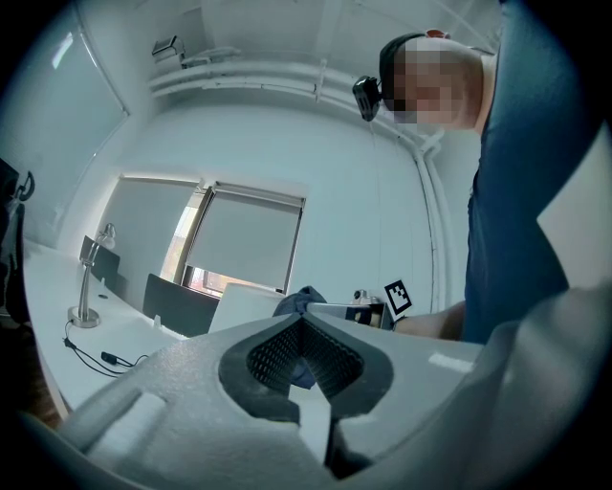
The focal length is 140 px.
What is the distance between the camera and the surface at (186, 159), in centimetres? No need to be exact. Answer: The surface at (186, 159) sits about 88 centimetres away.
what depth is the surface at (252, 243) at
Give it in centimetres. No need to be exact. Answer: Its depth is about 95 centimetres.
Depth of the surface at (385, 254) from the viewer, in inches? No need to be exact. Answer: Its depth is about 34 inches.
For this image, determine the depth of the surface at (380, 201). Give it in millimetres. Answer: Approximately 977 millimetres.
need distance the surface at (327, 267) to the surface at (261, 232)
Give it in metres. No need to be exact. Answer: I'd say 0.51 metres.
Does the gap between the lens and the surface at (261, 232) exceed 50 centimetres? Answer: yep
